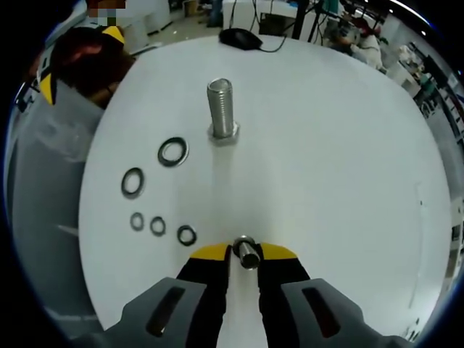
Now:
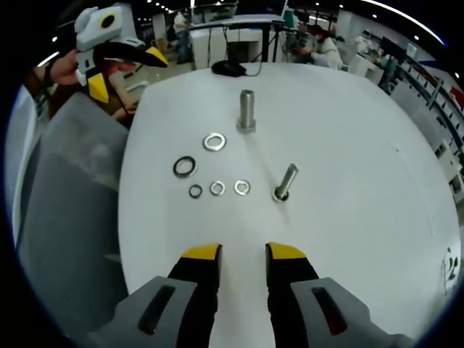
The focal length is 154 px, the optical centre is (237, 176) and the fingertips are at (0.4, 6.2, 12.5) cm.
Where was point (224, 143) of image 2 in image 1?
[186, 155]
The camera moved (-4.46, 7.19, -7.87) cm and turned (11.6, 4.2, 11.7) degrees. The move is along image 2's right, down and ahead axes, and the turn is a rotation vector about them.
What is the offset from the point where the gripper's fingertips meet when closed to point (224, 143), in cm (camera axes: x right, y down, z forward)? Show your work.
In image 1: (186, 155)
Lens distortion: small
Corrected for the turn = (186, 155) rotated by (-11.6, -4.2, -11.7) degrees = (173, 198)
Disparity in y = 198 - 143 = 55 px
Pixels from centre = 198 - 176 = 22 px
Depth = (focal length * move down - pixels from centre * move ahead) / disparity = (154 * 7.19 - 22 * (-7.87)) / 55 = (1107.26 - (-173.14)) / 55 = 1280.4 / 55 = 23.3 cm
Right of the camera ~ -2.1 cm
Down from the camera ~ -5.2 cm
Offset = (right, down, depth) - fingertips = (-2.1, -5.2, 23.3) - (0.4, 6.2, 12.5) = (-2.5, -11.4, 10.8) cm
Between the fingers? no
